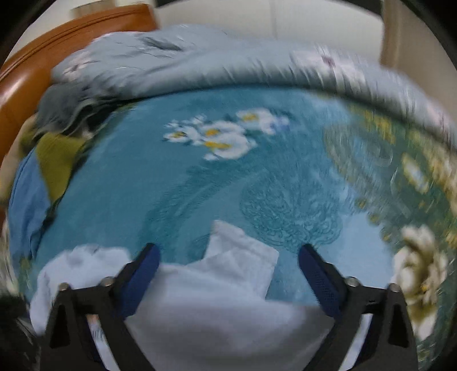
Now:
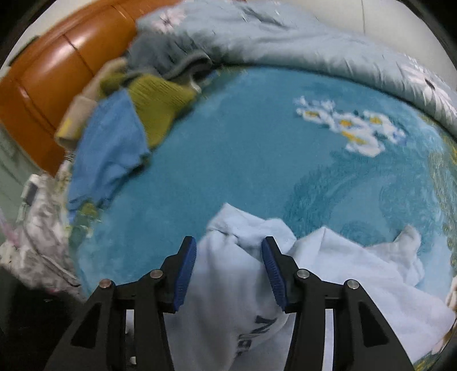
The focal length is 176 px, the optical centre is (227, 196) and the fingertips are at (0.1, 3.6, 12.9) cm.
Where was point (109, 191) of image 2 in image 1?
[32, 244]
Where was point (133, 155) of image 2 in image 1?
[42, 210]
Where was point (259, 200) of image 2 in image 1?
[120, 232]
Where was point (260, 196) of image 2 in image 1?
[121, 229]
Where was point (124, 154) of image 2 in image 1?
[36, 210]
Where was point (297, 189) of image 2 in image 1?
[149, 215]
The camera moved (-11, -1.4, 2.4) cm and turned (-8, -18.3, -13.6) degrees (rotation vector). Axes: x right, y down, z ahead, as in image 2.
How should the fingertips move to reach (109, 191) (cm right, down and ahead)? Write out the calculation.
Same point in image 1: (32, 244)
Lens distortion: too large to triangulate
Estimated depth ≈ 27.1 cm
Right of the camera ≈ -21.8 cm
Down from the camera ≈ -0.9 cm
Offset = (right, down, depth) − fingertips = (-21.8, -0.9, 27.1) − (0.1, 3.6, 12.9) = (-21.9, -4.5, 14.2) cm
Between the fingers? no
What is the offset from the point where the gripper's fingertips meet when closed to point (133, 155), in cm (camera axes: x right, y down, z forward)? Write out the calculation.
Same point in image 1: (42, 210)
Lens distortion: too large to triangulate
Estimated depth ≈ 26.4 cm
Right of the camera ≈ -16.1 cm
Down from the camera ≈ -7.0 cm
Offset = (right, down, depth) − fingertips = (-16.1, -7.0, 26.4) − (0.1, 3.6, 12.9) = (-16.2, -10.6, 13.5) cm
Between the fingers? no
